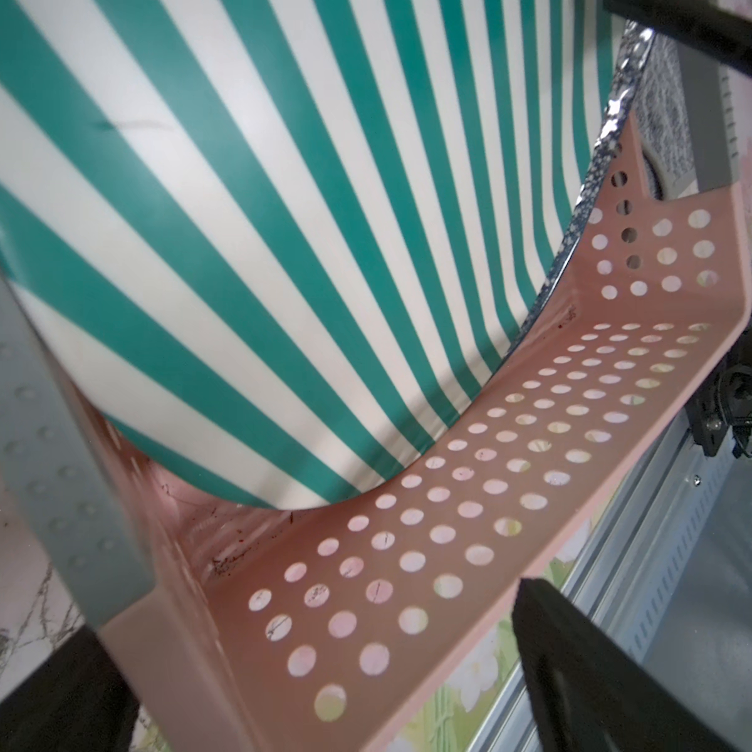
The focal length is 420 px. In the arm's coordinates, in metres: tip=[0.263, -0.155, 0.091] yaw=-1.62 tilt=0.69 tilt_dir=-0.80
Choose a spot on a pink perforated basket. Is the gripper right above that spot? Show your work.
Pink perforated basket: pixel (308, 620)
Going straight down, the gripper lands at: (238, 512)
Gap right in the image ≈ 0.009 m
Gap up in the image ≈ -0.022 m
Image right, in the arm's axes = (cos(yaw), sin(yaw)) = (cos(-1.62), sin(-1.62)) = (-0.049, -0.999)
Image up, in the arm's axes = (-sin(yaw), cos(yaw)) = (0.999, -0.049)
Move = gap right × image right + gap up × image up = 0.009 × (-0.049, -0.999) + (-0.022) × (0.999, -0.049) = (-0.022, -0.008) m
Goal = tip + move = (0.263, -0.155) + (-0.022, -0.008) = (0.241, -0.163) m
Distance to move = √((-0.022)² + (-0.008)²) = 0.023 m
Lined up (within 0.02 m)? 0.023 ≥ 0.02, so no
